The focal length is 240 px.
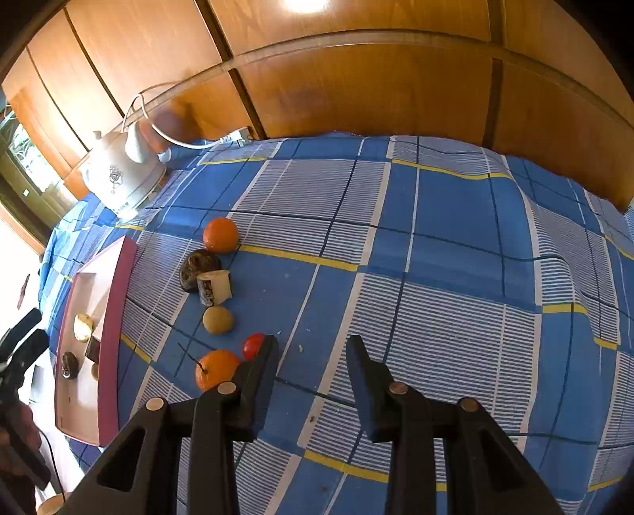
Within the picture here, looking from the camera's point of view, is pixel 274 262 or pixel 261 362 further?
pixel 274 262

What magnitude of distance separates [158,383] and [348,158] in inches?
13.45

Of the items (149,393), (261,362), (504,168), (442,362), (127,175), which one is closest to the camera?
(261,362)

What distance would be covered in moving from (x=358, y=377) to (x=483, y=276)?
0.528 ft

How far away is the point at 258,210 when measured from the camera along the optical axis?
0.28 m

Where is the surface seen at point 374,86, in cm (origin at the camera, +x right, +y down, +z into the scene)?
(8.7, -26.3, 25.4)

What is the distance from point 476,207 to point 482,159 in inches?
3.49

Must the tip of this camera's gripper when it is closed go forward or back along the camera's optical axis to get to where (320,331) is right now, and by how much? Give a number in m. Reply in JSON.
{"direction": "forward", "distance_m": 0.061}

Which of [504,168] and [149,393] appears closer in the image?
[149,393]

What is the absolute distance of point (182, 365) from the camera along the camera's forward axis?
0.657ft

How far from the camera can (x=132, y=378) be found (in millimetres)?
201

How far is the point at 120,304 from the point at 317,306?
26.3 cm

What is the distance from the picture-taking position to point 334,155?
11.60 inches

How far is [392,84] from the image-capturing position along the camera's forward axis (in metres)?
0.24

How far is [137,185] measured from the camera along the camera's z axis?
0.34 meters

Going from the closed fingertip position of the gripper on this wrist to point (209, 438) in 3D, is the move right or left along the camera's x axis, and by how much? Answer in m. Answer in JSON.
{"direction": "left", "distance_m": 0.030}

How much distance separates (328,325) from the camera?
192 millimetres

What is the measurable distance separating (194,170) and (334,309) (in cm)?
37.6

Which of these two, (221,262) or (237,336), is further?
(221,262)

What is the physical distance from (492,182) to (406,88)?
170mm

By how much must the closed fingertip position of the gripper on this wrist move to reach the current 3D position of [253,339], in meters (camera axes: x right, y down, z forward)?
(-0.046, 0.011, 0.049)

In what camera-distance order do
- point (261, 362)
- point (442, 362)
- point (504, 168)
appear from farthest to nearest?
1. point (504, 168)
2. point (442, 362)
3. point (261, 362)

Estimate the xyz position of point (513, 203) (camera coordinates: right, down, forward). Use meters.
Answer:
(0.215, -0.078, 0.185)

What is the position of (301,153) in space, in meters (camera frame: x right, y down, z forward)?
(-0.015, -0.176, 0.316)

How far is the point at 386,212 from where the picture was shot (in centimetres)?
23.2

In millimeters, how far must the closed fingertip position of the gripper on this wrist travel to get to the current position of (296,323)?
71

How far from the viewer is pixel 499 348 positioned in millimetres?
145
